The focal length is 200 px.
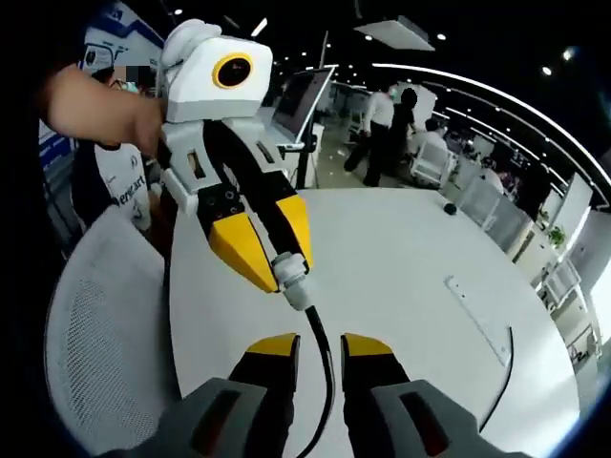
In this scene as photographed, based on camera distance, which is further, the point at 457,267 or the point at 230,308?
the point at 457,267

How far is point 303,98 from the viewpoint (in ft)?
1.628

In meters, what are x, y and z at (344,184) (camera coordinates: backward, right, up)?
(-2.503, 0.393, 0.673)

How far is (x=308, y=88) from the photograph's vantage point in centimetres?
47.5

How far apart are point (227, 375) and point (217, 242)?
0.210 m

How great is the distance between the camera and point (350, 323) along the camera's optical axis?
301 millimetres

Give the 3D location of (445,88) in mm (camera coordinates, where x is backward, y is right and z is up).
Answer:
(-3242, 3364, 3805)

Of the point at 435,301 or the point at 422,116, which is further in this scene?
the point at 422,116

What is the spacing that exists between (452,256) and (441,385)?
40.1 centimetres

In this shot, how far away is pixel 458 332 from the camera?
0.303 meters

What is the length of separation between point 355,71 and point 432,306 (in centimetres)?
589.8

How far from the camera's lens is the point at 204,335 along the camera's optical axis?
0.235m

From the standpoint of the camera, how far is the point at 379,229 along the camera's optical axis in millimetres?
527

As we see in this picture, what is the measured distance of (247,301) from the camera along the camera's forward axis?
29.7 centimetres

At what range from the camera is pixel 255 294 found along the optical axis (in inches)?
12.21

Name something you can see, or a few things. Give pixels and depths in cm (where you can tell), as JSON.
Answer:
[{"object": "cable", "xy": [327, 366]}, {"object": "gland", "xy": [291, 277], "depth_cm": 11.2}]

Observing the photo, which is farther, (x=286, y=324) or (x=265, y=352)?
(x=286, y=324)

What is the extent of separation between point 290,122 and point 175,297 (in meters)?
0.541
